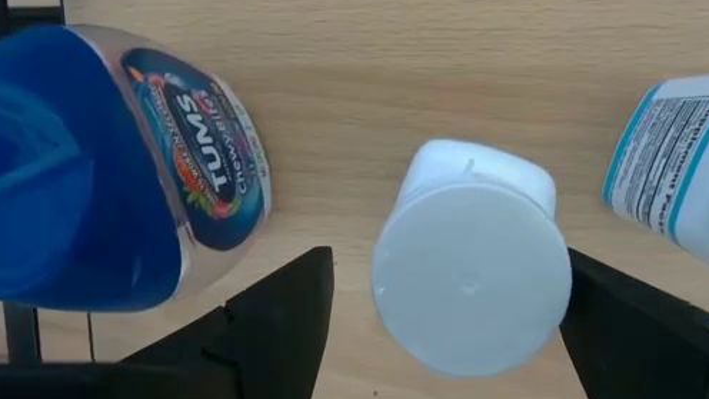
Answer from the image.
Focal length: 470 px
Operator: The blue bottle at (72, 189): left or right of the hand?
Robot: Left
